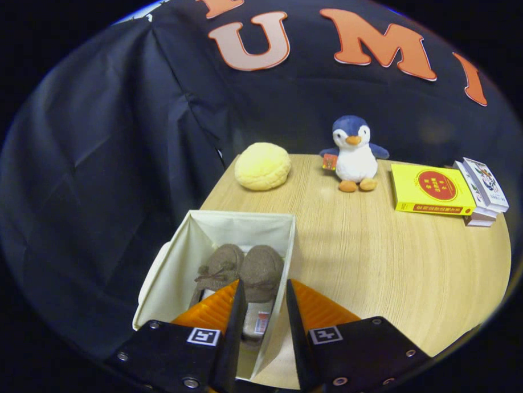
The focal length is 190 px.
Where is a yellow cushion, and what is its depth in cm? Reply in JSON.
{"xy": [262, 166], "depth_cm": 47.7}
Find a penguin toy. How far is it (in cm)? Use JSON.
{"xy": [354, 153], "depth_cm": 42.5}
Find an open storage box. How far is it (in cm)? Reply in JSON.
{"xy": [169, 273], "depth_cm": 25.0}
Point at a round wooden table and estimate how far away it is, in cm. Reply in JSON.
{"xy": [380, 262], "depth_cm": 32.5}
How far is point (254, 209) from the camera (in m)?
0.512
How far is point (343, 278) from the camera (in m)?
0.326
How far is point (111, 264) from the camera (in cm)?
51.9
